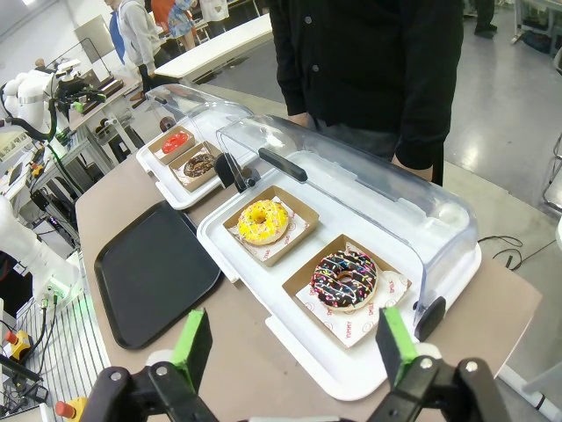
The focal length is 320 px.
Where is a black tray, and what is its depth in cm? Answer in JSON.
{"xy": [154, 270], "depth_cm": 66.7}
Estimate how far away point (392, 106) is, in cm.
53.7
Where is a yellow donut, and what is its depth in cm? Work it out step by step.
Pixel: (264, 221)
Opposite edges: (245, 240), (281, 205)
Size in pixels = √((281 - 245)² + (240 - 205)²) = 50 px
Real size ≈ 8.6 cm
Distance = focal length × real size / size in pixels = 320 × 8.6 / 50 = 55.0 cm
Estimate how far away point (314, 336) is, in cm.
42.0
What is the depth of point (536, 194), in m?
1.10
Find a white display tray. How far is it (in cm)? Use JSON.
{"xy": [352, 373], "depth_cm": 36.6}
